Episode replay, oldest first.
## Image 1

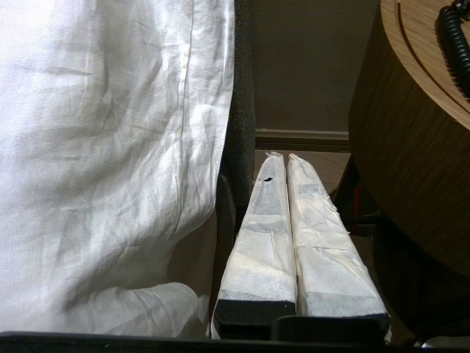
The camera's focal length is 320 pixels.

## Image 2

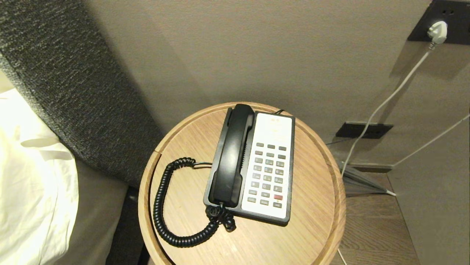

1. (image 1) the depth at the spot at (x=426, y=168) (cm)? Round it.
It's 25 cm away.
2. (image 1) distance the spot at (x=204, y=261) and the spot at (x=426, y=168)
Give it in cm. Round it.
Roughly 27 cm in a straight line.
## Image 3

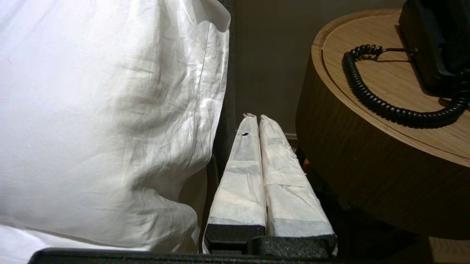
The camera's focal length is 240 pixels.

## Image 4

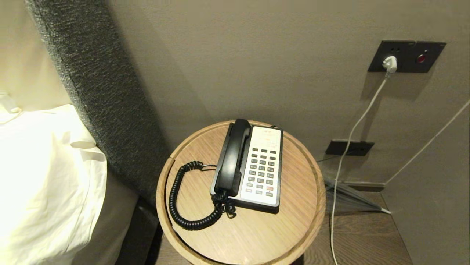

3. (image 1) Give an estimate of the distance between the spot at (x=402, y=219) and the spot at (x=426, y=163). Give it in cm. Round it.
approx 8 cm
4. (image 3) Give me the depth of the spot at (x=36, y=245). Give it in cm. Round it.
Somewhere near 19 cm.
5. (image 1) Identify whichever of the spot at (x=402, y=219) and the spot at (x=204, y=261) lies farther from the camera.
The spot at (x=204, y=261), I'd say.
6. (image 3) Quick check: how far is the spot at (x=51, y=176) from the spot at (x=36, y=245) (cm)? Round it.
They're about 6 cm apart.
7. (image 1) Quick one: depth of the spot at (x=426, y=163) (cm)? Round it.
It's roughly 24 cm from the lens.
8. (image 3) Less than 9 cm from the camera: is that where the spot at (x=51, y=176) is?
No.
